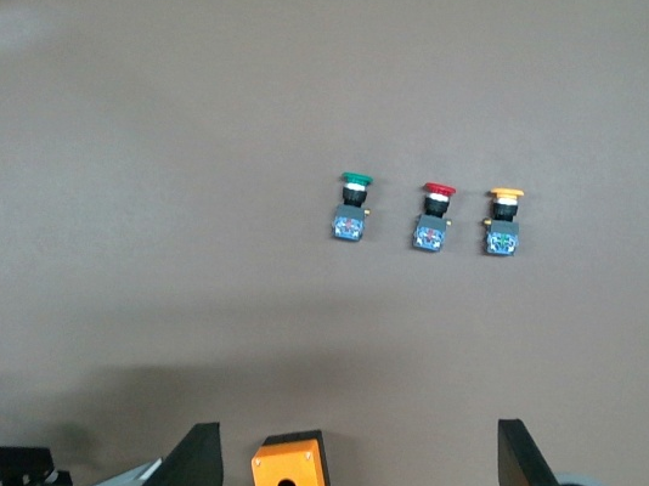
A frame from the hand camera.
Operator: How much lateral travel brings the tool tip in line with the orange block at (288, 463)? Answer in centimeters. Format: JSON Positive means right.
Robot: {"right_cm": -10.1}
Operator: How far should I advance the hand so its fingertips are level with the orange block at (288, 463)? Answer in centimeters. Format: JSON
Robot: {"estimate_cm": 34.3}
